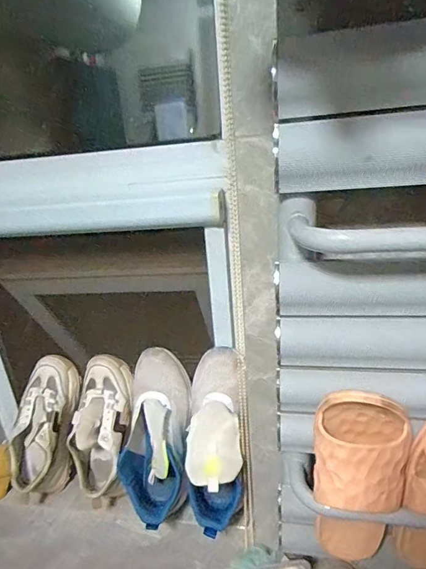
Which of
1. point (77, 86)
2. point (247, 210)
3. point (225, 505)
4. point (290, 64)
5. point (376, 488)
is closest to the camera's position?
point (290, 64)

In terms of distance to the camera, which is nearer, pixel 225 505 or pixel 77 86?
pixel 225 505

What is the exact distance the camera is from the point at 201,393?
2.313ft

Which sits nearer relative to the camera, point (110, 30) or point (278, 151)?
point (278, 151)

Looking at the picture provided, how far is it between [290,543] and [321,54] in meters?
0.622

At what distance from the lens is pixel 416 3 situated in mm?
347

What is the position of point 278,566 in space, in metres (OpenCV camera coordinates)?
(0.103, 0.444, 0.618)

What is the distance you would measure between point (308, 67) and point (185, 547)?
0.771 meters

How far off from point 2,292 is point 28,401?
0.737ft

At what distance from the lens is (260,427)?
0.601 meters

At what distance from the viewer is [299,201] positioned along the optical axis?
16.73 inches

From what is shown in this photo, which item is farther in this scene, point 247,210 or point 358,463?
point 247,210

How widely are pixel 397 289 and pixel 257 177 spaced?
0.653 ft

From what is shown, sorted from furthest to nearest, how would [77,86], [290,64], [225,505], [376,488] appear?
[77,86] > [225,505] > [376,488] > [290,64]

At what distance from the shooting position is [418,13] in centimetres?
35.0

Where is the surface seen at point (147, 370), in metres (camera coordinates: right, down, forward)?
(-0.119, 0.158, 0.735)

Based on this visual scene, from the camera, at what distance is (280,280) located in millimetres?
438

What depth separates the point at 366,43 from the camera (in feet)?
1.195

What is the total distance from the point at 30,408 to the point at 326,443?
54.6 cm

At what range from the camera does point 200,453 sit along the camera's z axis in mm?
616

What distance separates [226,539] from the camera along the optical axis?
0.721 m

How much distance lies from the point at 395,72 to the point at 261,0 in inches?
6.04

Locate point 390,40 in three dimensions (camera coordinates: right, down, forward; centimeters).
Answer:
(14.4, -19.8, 36.2)
